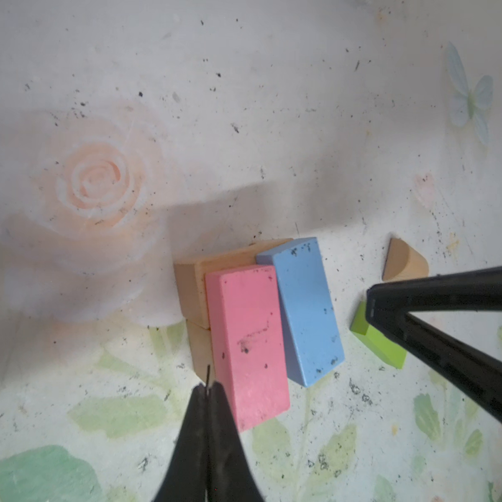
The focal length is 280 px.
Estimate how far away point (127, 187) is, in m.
0.143
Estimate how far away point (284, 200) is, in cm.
18.7
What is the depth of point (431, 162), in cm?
26.8
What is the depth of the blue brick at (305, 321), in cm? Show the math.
Actual span: about 6.3 cm
Edge pixels: (284, 243), (321, 378)
Span in pixels = sqrt((321 - 284)^2 + (378 - 243)^2) = 140 px
Distance from the camera = focal length * actual span / span in pixels = 280 * 6.3 / 140 = 12.6 cm
